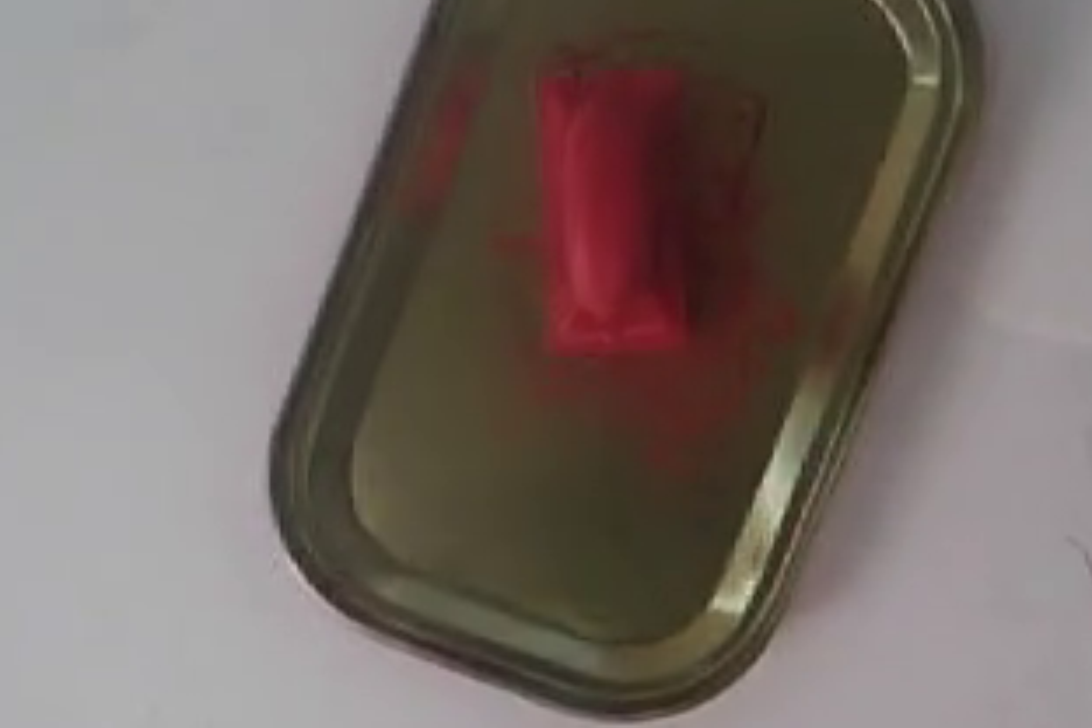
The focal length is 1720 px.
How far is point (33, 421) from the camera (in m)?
0.276
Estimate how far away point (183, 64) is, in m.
0.274
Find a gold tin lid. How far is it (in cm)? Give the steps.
Pixel: (572, 526)
Edge pixels: (375, 172), (872, 361)
Size in pixels = sqrt((872 - 375)^2 + (361 - 172)^2) = 532 px
Actual size ≈ 8.5 cm
Distance = focal length * actual size / size in pixels = 1720 * 8.5 / 532 = 27.5 cm
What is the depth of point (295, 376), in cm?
27.4
